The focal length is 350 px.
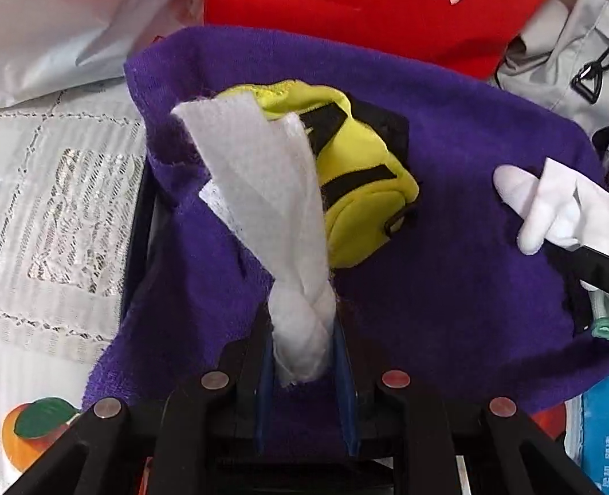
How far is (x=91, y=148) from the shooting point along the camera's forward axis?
0.541 feet

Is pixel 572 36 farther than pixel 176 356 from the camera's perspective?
Yes

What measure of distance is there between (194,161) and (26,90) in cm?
12.1

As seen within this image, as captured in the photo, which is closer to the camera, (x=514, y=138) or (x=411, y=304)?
(x=411, y=304)

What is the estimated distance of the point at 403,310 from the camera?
16.7 centimetres

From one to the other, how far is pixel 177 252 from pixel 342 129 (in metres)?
0.102

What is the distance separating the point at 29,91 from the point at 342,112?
0.602 ft

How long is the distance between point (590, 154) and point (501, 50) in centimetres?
12.2

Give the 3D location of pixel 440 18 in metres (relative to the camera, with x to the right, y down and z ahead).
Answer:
(0.090, -0.148, 0.182)

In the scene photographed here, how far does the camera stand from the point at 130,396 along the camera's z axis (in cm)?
9.8

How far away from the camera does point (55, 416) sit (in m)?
0.112

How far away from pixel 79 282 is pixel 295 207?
11.5 centimetres

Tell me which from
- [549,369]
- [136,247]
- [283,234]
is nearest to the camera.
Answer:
[283,234]

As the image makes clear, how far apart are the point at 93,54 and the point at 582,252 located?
299 mm

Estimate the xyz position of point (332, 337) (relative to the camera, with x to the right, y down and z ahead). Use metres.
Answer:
(0.009, 0.029, 0.110)

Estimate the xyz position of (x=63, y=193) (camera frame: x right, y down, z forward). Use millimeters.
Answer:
(-127, -26, 153)

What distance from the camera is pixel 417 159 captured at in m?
0.205

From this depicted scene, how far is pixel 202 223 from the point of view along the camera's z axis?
0.147 meters

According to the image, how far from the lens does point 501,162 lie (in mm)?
226

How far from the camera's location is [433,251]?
18.4cm

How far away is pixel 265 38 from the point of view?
6.84 inches

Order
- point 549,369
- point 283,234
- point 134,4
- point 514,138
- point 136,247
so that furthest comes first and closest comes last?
point 514,138
point 549,369
point 134,4
point 136,247
point 283,234

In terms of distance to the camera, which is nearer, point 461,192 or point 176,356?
point 176,356
